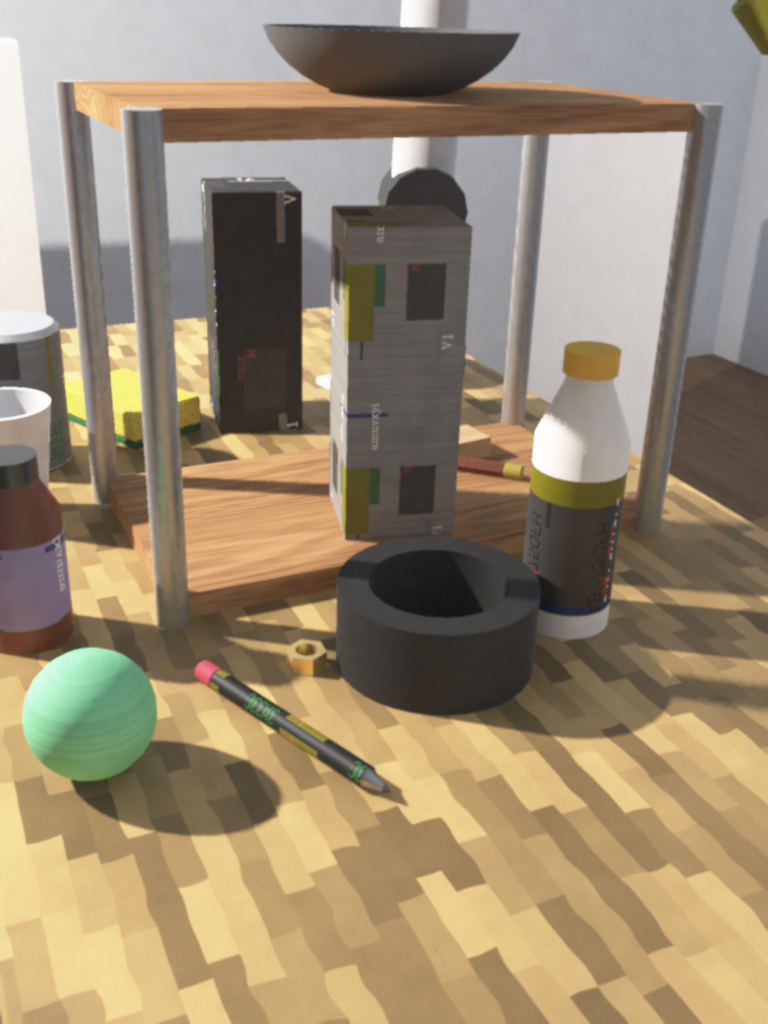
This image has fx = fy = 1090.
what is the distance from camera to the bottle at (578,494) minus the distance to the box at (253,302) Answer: -27.8 centimeters
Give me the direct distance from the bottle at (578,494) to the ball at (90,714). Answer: 27.9 centimeters
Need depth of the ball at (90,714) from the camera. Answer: 47.1 centimeters
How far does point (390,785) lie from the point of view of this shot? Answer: 50.6 centimeters
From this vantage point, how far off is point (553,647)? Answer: 61.9 centimeters
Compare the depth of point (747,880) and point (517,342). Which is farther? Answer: point (517,342)
